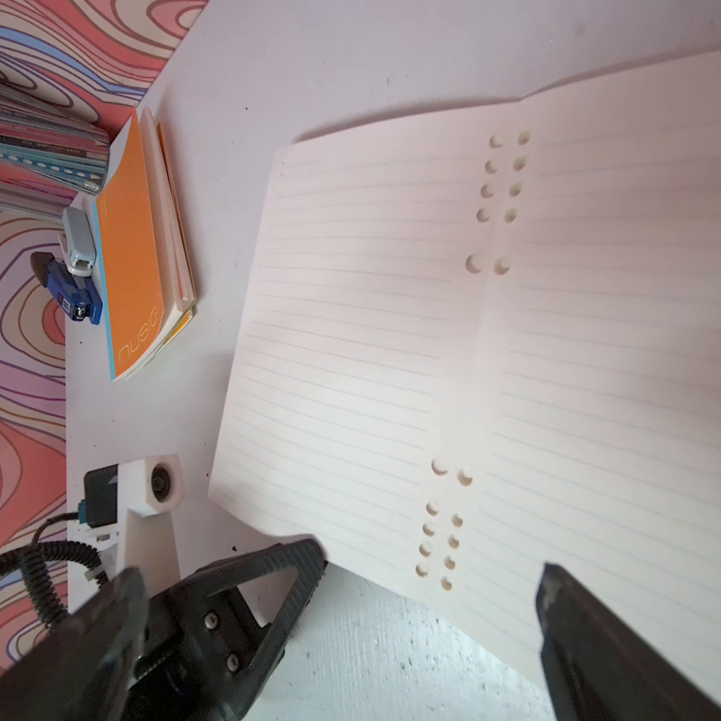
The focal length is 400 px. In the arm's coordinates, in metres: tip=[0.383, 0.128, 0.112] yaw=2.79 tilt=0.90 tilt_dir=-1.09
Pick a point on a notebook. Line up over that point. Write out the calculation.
Notebook: pixel (589, 346)
Going straight down, the gripper lands at: (512, 510)
Offset right in the picture ≈ 0.032 m
Offset up in the picture ≈ 0.061 m
Picture right, in the arm's axes = (cos(yaw), sin(yaw)) = (cos(2.79), sin(2.79)) = (-0.939, 0.344)
Picture up, in the arm's axes = (-sin(yaw), cos(yaw)) = (-0.344, -0.939)
Move = offset right × picture right + offset up × picture up = 0.032 × (-0.939, 0.344) + 0.061 × (-0.344, -0.939) = (-0.051, -0.046) m
Target = tip + move = (0.383, 0.128) + (-0.051, -0.046) = (0.332, 0.082) m
Distance to move = √((-0.051)² + (-0.046)²) = 0.069 m
Lined up before the move (within 0.02 m)? 0.069 ≥ 0.02, so no
